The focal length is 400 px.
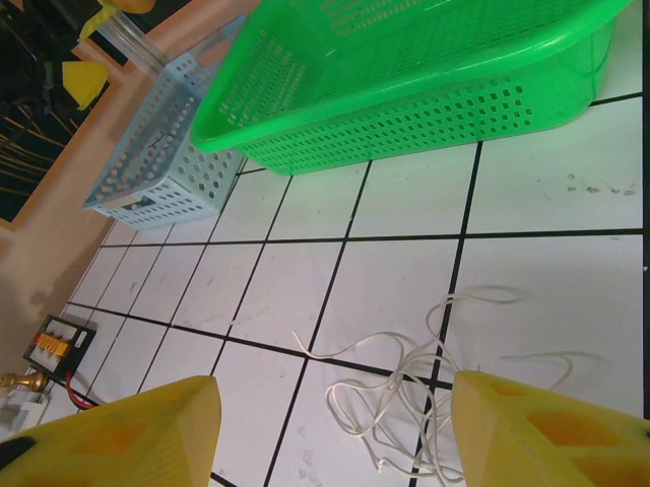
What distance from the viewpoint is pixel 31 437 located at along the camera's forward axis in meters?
0.065

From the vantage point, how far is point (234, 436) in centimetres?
30.1

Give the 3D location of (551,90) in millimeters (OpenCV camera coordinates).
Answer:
(133, -92, 233)

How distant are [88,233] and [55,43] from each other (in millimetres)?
446

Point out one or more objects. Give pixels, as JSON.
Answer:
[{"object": "whitish cable", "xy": [401, 407]}]

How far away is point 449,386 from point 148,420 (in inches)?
7.72

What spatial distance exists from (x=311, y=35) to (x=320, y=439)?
44.9 cm

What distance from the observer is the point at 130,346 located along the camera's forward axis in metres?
0.452

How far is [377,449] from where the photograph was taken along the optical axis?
0.235 meters

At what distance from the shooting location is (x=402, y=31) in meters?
0.435

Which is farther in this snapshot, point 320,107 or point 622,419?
point 320,107

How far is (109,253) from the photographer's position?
2.044 ft

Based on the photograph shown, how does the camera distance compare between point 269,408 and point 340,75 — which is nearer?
point 269,408

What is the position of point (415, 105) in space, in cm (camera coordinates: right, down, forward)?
(6.0, -9.4, 26.4)

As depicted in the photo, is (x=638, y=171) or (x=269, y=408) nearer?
(x=638, y=171)

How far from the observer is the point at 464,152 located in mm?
309

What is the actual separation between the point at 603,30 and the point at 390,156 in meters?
0.167

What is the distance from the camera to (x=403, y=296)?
277 millimetres
